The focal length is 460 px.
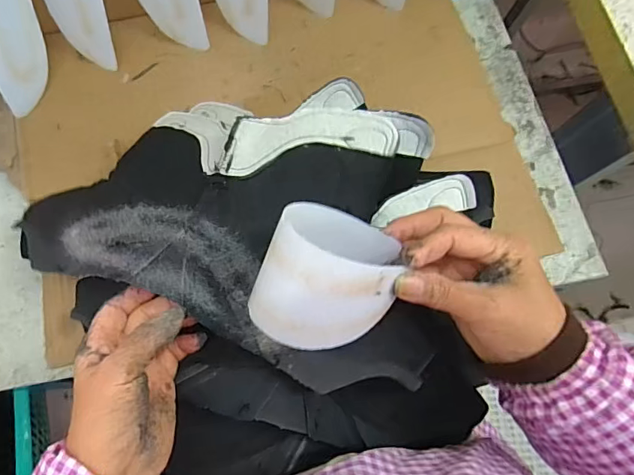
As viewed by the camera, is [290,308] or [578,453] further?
[578,453]

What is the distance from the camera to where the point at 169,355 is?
13.42 inches

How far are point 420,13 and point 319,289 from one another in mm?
451

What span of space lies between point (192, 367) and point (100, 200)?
0.170 m

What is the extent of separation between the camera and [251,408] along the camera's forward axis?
338 millimetres

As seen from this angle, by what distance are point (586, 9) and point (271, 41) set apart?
34.8cm

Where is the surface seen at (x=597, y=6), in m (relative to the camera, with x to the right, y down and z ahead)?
(0.293, -0.248, 0.551)

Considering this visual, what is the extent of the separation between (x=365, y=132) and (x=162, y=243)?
0.586ft

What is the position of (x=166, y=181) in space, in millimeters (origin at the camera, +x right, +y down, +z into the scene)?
(-133, -49, 389)

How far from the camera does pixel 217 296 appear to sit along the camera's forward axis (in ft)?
1.119

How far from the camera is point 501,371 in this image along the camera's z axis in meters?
0.325

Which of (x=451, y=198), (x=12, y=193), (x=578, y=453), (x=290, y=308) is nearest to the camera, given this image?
(x=290, y=308)

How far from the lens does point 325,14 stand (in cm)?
56.4

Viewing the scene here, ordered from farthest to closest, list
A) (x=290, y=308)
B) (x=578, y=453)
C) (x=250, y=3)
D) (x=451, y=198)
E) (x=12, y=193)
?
(x=250, y=3), (x=12, y=193), (x=451, y=198), (x=578, y=453), (x=290, y=308)

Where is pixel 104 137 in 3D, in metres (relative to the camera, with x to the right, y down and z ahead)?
(-0.239, -0.112, 0.488)

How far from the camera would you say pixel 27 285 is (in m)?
0.435

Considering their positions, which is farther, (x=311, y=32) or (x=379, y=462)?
(x=311, y=32)

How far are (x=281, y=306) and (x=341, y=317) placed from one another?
0.036m

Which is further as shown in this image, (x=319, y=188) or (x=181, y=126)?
(x=181, y=126)

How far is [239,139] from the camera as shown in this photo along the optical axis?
382 mm

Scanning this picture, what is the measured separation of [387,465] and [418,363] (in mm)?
73

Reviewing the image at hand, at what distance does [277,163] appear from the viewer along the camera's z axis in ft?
1.214

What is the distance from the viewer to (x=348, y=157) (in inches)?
14.48
